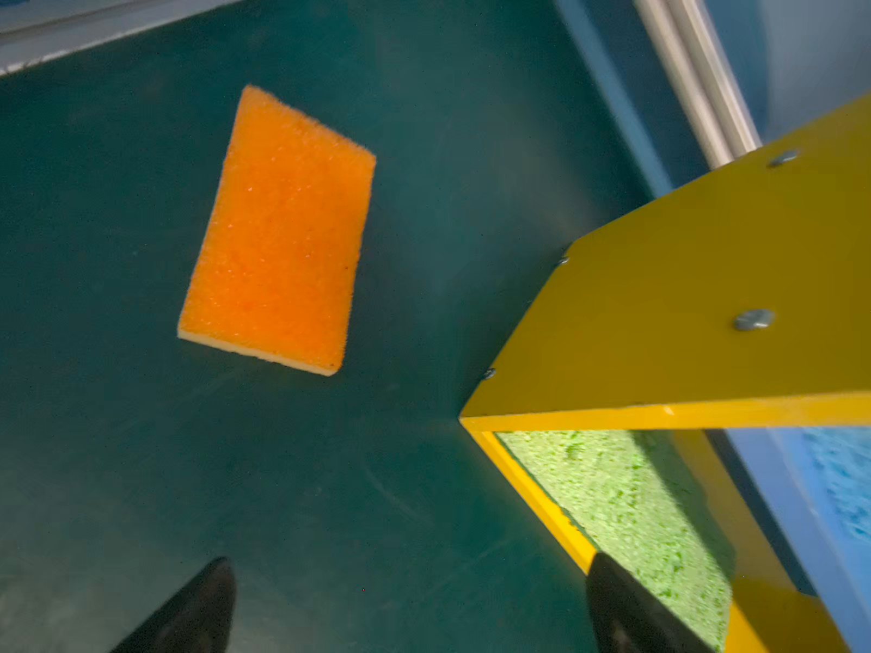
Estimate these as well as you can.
What would a ruler say the orange sponge near 274,275 is, lengthwise? No need to be exact. Answer: About 115 millimetres.
The orange sponge near 274,275 from the yellow board near 811,239, distance? No need to be exact. Answer: Estimated: 218 millimetres.
Which is farther out, the green sponge near 619,481 or the orange sponge near 274,275? Answer: The green sponge is deeper.
